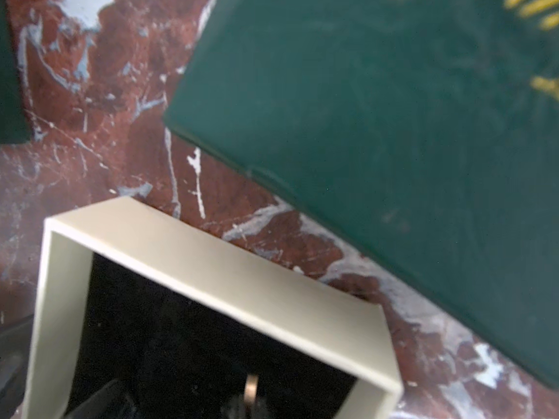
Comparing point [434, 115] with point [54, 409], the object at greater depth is point [54, 409].
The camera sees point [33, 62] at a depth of 0.101 m.
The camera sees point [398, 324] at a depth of 0.099 m.
